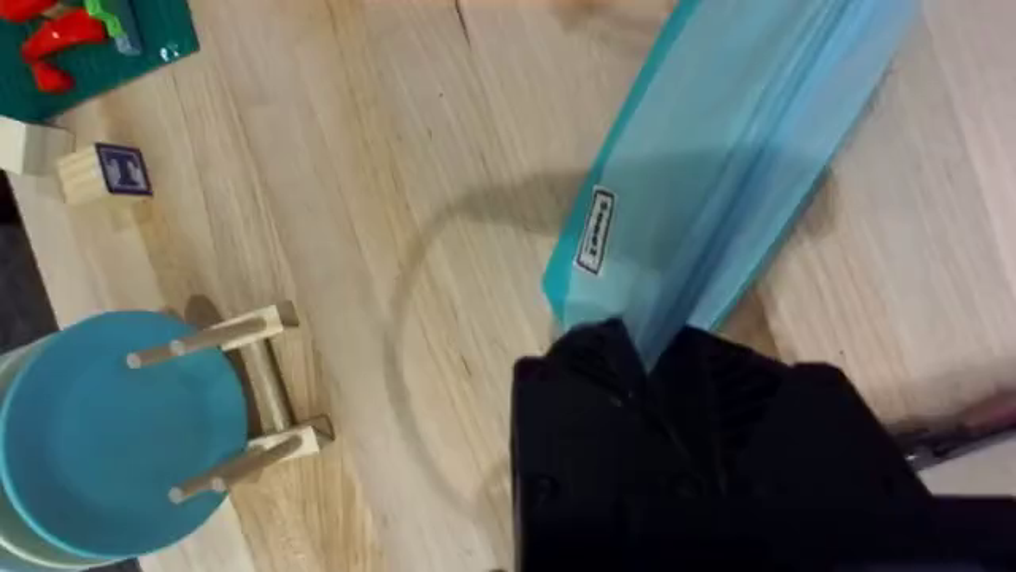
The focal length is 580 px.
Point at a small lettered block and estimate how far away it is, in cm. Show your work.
Location: (103, 173)
Edges: (102, 143), (105, 199)
Size in the image = sqrt((105 - 102)^2 + (199 - 143)^2) = 56 px
True size ≈ 3.1 cm
Distance = focal length * true size / size in the image = 580 * 3.1 / 56 = 32.1 cm
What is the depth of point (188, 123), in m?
0.330
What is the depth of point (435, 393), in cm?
30.8
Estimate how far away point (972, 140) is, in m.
0.234
